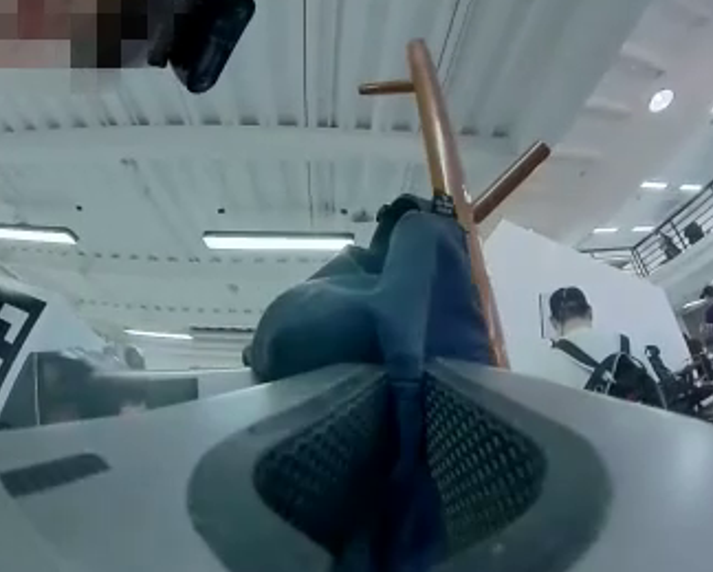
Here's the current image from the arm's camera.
(1) Please tell me whether pixel [260, 168] or pixel [582, 260] is farther from the camera.
Solution: pixel [582, 260]
(2) Please tell me whether pixel [606, 315] or pixel [104, 194] is farther from the camera.
Solution: pixel [606, 315]
(3) Please tell me whether pixel [201, 223] or pixel [117, 260] is farther from the camera.
Solution: pixel [117, 260]
(4) From pixel [117, 260], how far is pixel [538, 106], in feet? Digits only.
Solution: 14.4
(5) What is the Euclidean distance between pixel [606, 315] and pixel [582, 260], in feet? Digits only.
Solution: 3.1
(6) In this picture, how far from the camera is pixel [538, 106], in feet? Digits only.
Solution: 5.4
